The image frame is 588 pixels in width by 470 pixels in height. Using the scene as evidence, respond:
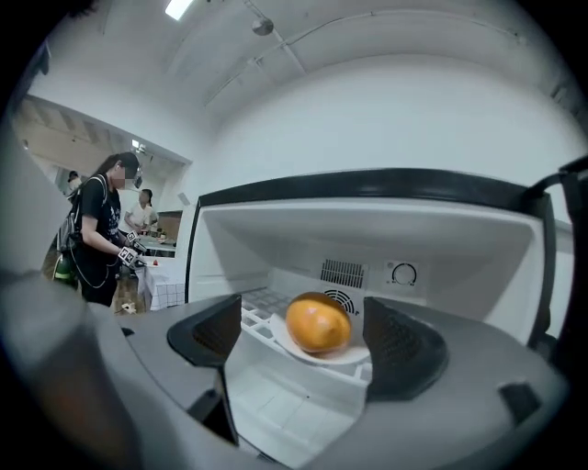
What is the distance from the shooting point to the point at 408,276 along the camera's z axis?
0.680 ft

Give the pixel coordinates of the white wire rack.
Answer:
[262,312]

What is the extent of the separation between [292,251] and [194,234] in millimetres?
217

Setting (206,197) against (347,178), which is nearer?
(347,178)

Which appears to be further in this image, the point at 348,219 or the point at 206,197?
the point at 206,197

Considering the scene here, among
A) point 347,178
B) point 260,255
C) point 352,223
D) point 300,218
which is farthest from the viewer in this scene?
point 260,255

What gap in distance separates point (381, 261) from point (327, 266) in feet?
0.36

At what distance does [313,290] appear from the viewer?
0.29 metres

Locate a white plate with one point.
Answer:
(340,353)

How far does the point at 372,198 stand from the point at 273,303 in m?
0.26

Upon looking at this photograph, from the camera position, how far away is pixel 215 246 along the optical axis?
22.2cm

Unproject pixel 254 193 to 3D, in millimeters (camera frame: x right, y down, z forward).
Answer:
(-43, -39, 136)

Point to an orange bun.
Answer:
(317,321)

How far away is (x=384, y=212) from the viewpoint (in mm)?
79

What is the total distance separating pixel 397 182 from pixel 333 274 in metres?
0.24

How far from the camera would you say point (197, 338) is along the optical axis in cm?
4.2

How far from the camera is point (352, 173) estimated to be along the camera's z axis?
8.9 cm

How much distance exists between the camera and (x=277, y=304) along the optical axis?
0.851ft

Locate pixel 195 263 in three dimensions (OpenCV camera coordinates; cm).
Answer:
(-16.4, 5.3, 19.5)

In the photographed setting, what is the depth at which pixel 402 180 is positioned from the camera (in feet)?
0.23
